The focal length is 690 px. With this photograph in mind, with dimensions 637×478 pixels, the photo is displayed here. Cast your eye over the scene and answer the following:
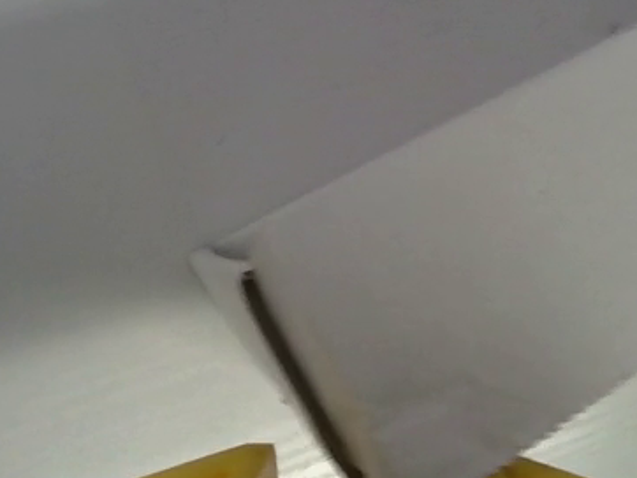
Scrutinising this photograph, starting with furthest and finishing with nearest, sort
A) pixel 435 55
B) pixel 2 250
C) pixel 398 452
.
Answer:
pixel 435 55 > pixel 2 250 > pixel 398 452

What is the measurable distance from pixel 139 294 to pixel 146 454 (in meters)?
0.041

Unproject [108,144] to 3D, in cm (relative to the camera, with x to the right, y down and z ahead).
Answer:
(-5.3, -2.4, 17.7)

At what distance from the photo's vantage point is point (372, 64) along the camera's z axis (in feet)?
0.632

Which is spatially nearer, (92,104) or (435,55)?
(92,104)

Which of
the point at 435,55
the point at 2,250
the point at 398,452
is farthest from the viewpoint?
the point at 435,55

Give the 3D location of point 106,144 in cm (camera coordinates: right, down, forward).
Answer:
(-5.3, -2.4, 17.7)

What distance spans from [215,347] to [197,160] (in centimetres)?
4.9

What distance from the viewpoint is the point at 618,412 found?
0.213 metres

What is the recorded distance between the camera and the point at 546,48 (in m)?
0.205

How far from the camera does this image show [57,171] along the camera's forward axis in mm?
174

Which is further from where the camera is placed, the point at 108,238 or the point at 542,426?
the point at 108,238

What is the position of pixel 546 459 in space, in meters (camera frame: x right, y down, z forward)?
(0.070, 0.067, 0.208)

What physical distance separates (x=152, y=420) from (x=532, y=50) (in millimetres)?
151

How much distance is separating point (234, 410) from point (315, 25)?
0.106 metres

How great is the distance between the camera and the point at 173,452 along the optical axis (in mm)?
182

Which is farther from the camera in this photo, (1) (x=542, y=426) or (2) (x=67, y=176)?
(2) (x=67, y=176)

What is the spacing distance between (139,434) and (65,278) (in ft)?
0.145

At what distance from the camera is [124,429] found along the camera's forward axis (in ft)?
0.587

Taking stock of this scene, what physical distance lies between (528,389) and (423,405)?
0.015m

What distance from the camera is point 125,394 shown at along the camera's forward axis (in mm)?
179

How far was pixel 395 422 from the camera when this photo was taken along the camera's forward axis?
8.0 cm

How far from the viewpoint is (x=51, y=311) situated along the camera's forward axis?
6.88 inches
